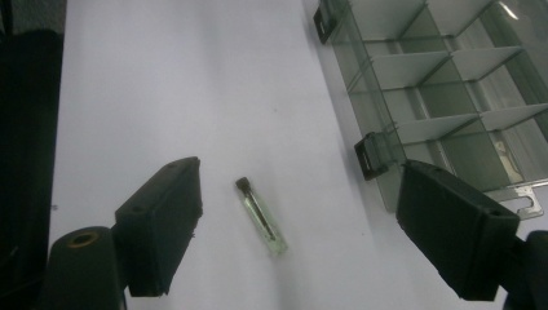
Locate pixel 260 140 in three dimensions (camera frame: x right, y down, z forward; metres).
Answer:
(-0.009, -0.010, 0.197)

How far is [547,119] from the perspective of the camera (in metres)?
0.204

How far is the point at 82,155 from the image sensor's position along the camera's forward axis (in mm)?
176

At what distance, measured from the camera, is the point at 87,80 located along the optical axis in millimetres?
193

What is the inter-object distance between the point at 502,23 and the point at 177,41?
0.257m

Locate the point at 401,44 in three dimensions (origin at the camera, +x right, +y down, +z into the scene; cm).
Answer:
(11.1, -9.6, 24.3)

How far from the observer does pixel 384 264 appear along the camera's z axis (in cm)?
18.2

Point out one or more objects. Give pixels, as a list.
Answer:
- small clear tube [263, 215]

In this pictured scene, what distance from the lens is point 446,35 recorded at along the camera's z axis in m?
0.258

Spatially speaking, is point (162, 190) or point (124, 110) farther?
point (124, 110)

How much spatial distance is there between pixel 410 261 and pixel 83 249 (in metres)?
0.189

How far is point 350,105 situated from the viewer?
0.717 ft

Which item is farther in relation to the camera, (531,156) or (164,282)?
(531,156)

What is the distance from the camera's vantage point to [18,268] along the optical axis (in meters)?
0.153

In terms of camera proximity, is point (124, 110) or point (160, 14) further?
point (160, 14)

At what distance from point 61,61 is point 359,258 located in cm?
24.7

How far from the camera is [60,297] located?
47 mm

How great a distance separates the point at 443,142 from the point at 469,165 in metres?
0.026
